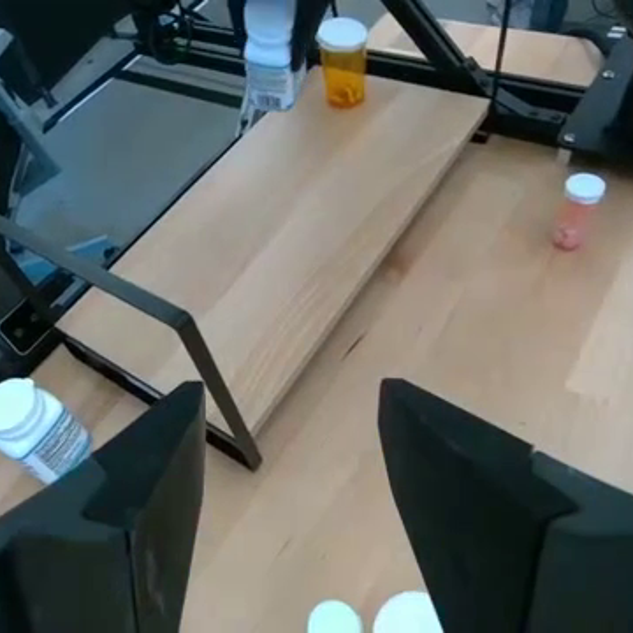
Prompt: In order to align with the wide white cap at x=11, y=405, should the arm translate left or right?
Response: Left.

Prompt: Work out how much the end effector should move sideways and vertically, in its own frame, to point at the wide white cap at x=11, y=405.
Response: 6.6 inches left, 5.4 inches down.

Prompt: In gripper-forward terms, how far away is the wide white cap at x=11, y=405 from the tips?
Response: 9.4 inches.

